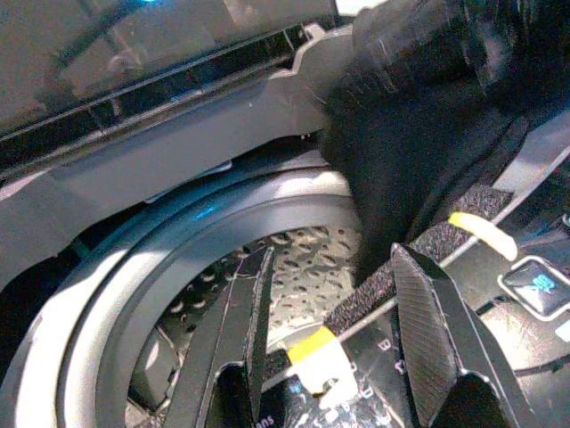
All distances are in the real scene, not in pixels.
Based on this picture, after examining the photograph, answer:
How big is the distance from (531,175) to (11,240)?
365mm

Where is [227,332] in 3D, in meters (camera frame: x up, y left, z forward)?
(-0.025, 0.013, 0.075)

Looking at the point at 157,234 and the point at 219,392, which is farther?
the point at 157,234

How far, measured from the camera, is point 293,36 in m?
0.360

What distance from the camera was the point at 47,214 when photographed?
1.021 feet

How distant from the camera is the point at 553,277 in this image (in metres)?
0.118

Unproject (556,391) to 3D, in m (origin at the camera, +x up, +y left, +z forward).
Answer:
(-0.049, -0.073, 0.098)

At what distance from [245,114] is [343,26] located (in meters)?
0.134

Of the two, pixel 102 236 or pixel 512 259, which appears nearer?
pixel 512 259

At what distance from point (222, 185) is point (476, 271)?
0.335 meters

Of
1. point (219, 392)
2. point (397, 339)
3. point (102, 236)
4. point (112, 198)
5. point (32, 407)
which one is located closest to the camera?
point (219, 392)

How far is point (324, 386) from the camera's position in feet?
0.356

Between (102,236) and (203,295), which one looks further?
(203,295)

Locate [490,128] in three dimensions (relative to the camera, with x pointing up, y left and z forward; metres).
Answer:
(0.045, -0.110, 0.195)

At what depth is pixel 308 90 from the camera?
0.361 meters

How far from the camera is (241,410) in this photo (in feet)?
0.240

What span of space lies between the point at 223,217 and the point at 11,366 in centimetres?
24.3

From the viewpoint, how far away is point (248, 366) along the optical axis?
0.070 metres

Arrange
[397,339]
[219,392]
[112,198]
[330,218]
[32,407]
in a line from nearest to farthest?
[219,392] < [397,339] < [32,407] < [112,198] < [330,218]

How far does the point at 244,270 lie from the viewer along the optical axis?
9.3 centimetres

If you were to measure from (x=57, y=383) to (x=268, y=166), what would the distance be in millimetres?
290

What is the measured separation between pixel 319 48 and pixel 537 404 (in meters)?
0.328

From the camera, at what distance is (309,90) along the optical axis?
362 mm
